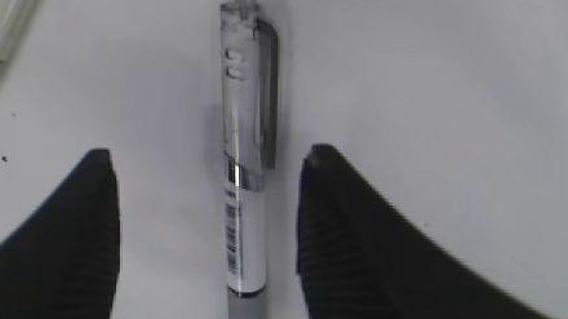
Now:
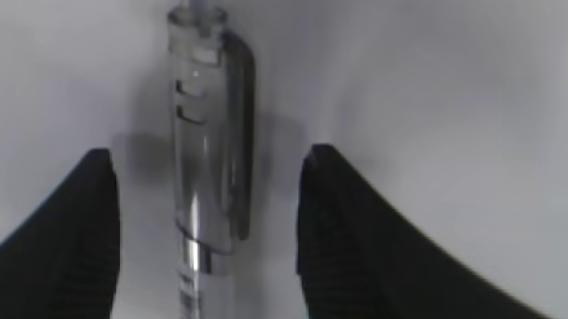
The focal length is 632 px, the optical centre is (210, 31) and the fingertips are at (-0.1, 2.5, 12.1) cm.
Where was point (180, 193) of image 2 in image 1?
[227, 130]
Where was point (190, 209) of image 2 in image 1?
[233, 141]
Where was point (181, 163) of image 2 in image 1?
[228, 108]
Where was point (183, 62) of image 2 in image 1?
[230, 36]
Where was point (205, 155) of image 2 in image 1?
[244, 102]
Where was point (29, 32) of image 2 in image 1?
[129, 22]
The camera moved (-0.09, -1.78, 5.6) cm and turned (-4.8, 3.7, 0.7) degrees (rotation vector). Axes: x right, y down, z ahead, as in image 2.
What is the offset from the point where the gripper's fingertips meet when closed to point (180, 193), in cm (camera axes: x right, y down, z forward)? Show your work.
In image 1: (227, 130)
Lens distortion: small
With the camera's turn undone = (227, 130) rotated by (4.8, -3.7, -0.7) degrees = (187, 76)
Disparity in y = 76 - 193 = -117 px
Pixels from centre = 76 - 31 = 45 px
Depth = (focal length * move down - pixels from centre * move ahead) / disparity = (632 * (-1.78) - 45 * 5.6) / (-117) = (-1124.96 - 252) / (-117) = -1376.96 / (-117) = 11.8 cm
Right of the camera = (x - centre x) * depth / focal length = (180 - 210) * 11.8 / 632 = -0.6 cm
Down from the camera = (y - centre y) * depth / focal length = (193 - 31) * 11.8 / 632 = 3.0 cm
Offset = (right, down, depth) - fingertips = (-0.6, 3.0, 11.8) - (-0.1, 2.5, 12.1) = (-0.5, 0.5, -0.3) cm
Between the fingers? yes
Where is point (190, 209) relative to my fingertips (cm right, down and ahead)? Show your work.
In image 1: (233, 141)
Lens distortion: small
With the camera's turn undone = (233, 141) rotated by (4.8, -3.7, -0.7) degrees = (193, 87)
Disparity in y = 87 - 209 = -122 px
Pixels from centre = 87 - 31 = 56 px
Depth = (focal length * move down - pixels from centre * move ahead) / disparity = (632 * (-1.78) - 56 * 5.6) / (-122) = (-1124.96 - 313.6) / (-122) = -1438.56 / (-122) = 11.8 cm
Right of the camera = (x - centre x) * depth / focal length = (190 - 210) * 11.8 / 632 = -0.4 cm
Down from the camera = (y - centre y) * depth / focal length = (209 - 31) * 11.8 / 632 = 3.3 cm
Offset = (right, down, depth) - fingertips = (-0.4, 3.3, 11.8) - (-0.1, 2.5, 12.1) = (-0.3, 0.8, -0.3) cm
Between the fingers? yes
